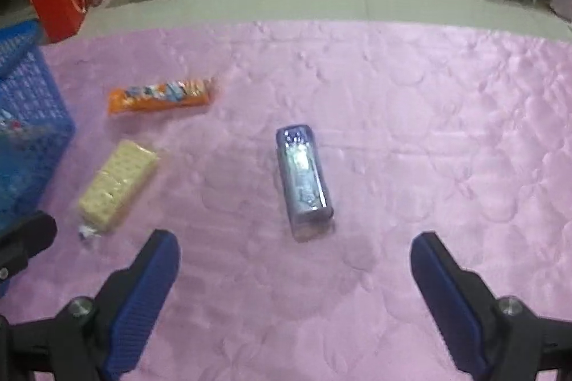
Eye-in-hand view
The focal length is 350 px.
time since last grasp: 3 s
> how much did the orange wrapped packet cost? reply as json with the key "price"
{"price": "can't tell from the photo"}
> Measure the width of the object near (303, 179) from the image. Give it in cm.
In reality, the object near (303, 179) is 3.0cm wide.
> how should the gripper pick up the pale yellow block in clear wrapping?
gently, across its narrow sides
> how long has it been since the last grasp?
it's been 3 seconds since the last grasp.
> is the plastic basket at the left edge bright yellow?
no, it's blue
